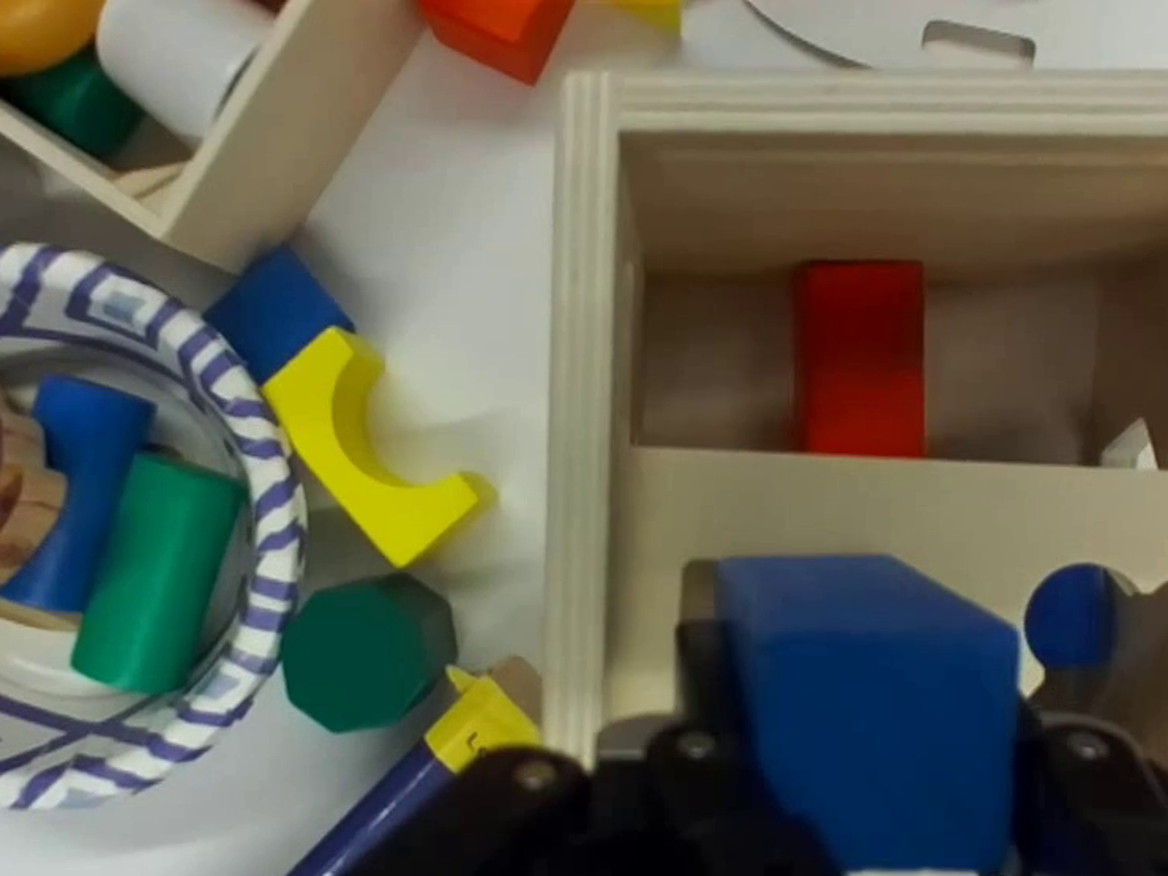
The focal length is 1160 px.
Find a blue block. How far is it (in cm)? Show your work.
Location: (881, 681)
Endpoints: (741, 717), (1017, 717)
Apparent size = 1017 − 741 = 276 px
Real size ≈ 3.2 cm
Distance from the camera = focal length × real size / apparent size = 1160 × 3.2 / 276 = 13.4 cm
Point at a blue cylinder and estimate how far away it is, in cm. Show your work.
Location: (93, 475)
Endpoints: (41, 611), (101, 385)
Apparent size = √((101 − 41)² + (611 − 385)²) = 234 px
Real size ≈ 6.0 cm
Distance from the camera = focal length × real size / apparent size = 1160 × 6.0 / 234 = 29.7 cm
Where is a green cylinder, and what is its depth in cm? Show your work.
Location: (158, 575)
Endpoints: (121, 689), (192, 466)
Apparent size = √((192 − 121)² + (689 − 466)²) = 234 px
Real size ≈ 6.0 cm
Distance from the camera = focal length × real size / apparent size = 1160 × 6.0 / 234 = 29.7 cm
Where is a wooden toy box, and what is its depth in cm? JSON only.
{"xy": [581, 396], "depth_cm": 18.0}
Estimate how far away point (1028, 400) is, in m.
0.303
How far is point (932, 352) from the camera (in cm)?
30.3
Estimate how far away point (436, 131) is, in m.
0.315
